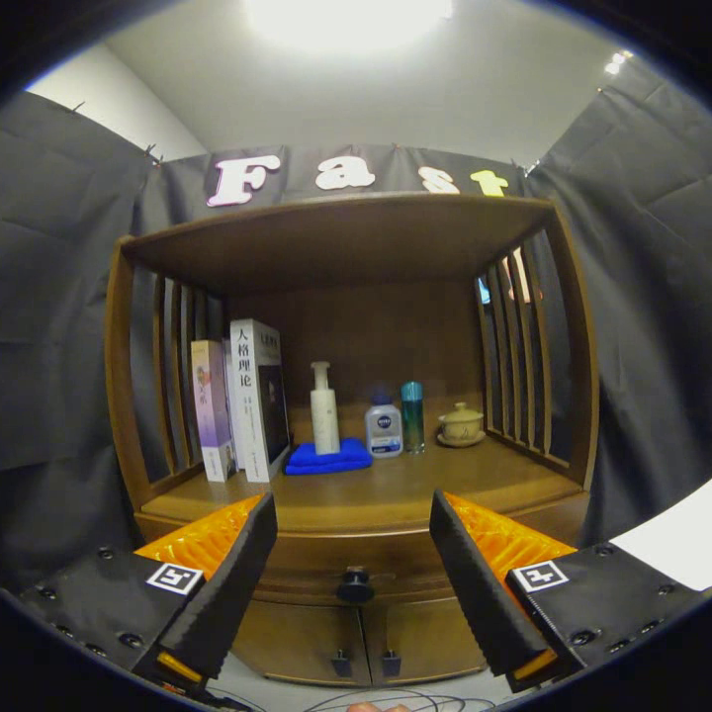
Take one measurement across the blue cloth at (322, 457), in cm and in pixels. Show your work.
Physical size ≈ 12.6 cm
Opposite edges: (287, 462), (367, 451)
Apparent size = √((367 - 287)² + (462 - 451)²) = 81 px
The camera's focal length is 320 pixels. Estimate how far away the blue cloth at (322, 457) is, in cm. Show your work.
Depth = focal length × physical size / apparent size = 320 × 12.6 / 81 = 49.8 cm
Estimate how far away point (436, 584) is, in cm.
26.8
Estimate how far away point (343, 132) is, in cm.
139.0
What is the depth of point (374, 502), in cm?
35.5
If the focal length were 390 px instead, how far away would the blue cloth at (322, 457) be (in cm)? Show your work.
Depth = focal length × physical size / apparent size = 390 × 12.6 / 81 = 60.7 cm
